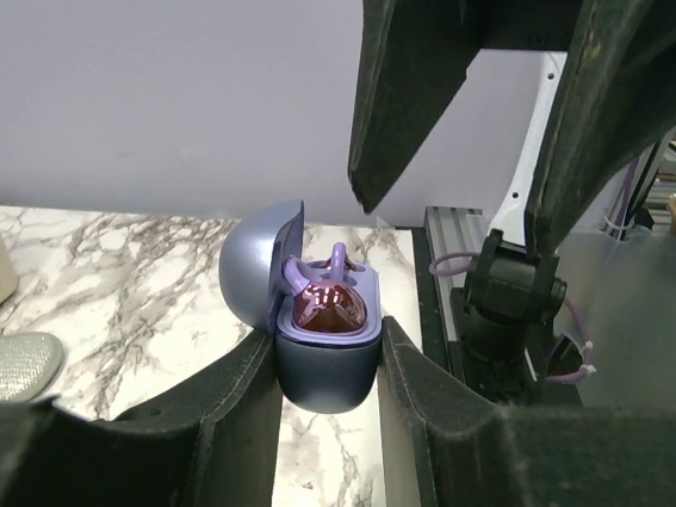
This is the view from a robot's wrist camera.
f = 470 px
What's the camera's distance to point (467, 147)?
Roughly 0.696 metres

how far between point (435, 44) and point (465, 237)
Roughly 0.592 metres

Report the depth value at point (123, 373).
Roughly 0.482 metres

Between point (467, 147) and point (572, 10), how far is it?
Roughly 0.583 metres

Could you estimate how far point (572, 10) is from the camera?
Roughly 0.133 metres

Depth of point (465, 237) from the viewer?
Roughly 0.698 metres

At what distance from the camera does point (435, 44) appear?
Roughly 0.131 metres

